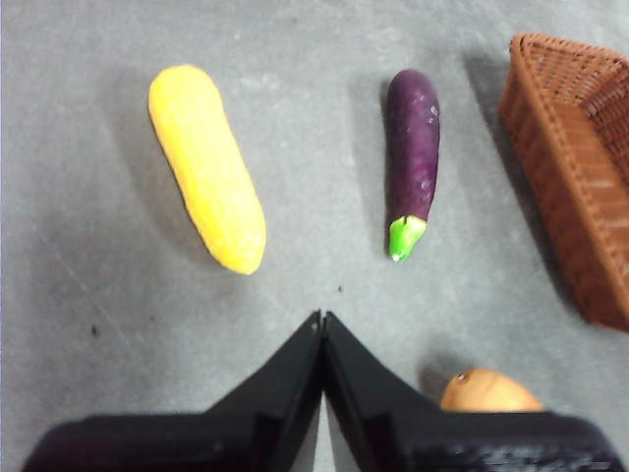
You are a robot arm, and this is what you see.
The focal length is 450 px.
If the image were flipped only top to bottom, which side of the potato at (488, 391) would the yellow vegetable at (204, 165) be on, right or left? left
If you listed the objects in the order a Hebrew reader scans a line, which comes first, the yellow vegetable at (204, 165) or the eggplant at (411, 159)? the eggplant
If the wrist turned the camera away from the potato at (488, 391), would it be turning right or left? left
